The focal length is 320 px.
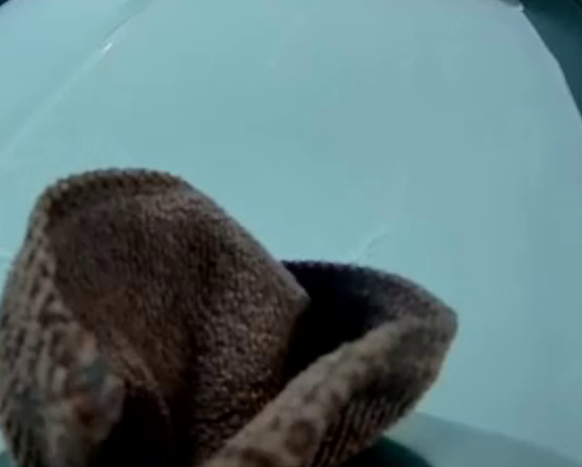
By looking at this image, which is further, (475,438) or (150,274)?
(475,438)

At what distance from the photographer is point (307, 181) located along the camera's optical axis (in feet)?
0.510

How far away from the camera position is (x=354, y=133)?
173 mm

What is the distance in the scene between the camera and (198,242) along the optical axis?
79mm

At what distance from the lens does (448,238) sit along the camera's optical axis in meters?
0.144

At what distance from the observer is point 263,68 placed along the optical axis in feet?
0.666

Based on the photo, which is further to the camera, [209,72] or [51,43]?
[51,43]

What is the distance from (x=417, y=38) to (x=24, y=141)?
1.013ft

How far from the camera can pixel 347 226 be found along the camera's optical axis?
5.68 inches

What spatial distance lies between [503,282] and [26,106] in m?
0.328

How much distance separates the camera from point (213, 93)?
188mm

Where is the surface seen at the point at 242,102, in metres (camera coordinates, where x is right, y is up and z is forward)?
(-0.027, 0.081, 0.184)

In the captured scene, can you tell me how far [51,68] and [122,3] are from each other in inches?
5.29

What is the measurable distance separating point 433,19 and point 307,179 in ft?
0.747

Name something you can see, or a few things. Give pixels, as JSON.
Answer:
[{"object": "cloth", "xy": [169, 335]}, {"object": "glass", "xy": [339, 102]}]

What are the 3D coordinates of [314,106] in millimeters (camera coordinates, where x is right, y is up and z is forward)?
(16, 75, 184)

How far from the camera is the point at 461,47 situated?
23.1 cm

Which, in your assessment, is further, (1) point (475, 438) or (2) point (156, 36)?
(2) point (156, 36)
